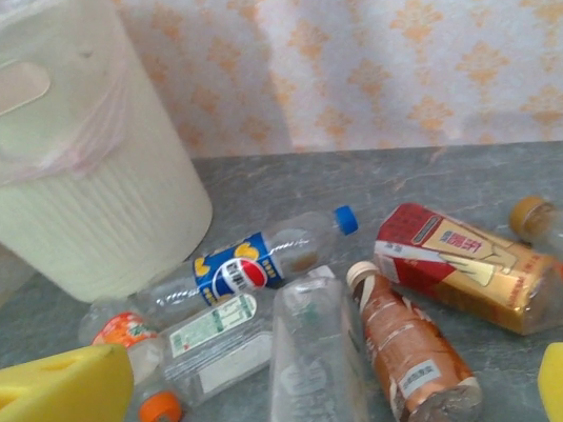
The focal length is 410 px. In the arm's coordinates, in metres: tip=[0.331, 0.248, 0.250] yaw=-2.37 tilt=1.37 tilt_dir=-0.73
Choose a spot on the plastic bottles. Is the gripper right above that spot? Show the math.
Plastic bottles: pixel (414, 348)
Spot straight below the gripper: below the image
Offset right in the image ≈ 0.004 m
Offset up in the image ≈ 0.108 m
Image right, in the arm's axes = (cos(yaw), sin(yaw)) = (cos(-2.37), sin(-2.37)) = (-0.717, -0.697)
Image up, in the arm's axes = (-sin(yaw), cos(yaw)) = (0.697, -0.717)
Move = offset right × image right + offset up × image up = 0.004 × (-0.717, -0.697) + 0.108 × (0.697, -0.717) = (0.072, -0.080) m
Target = tip + move = (0.331, 0.248) + (0.072, -0.080) = (0.403, 0.168) m
Distance to move = √(0.072² + (-0.080)²) = 0.108 m
Lined up (within 0.02 m)? 0.108 ≥ 0.02, so no
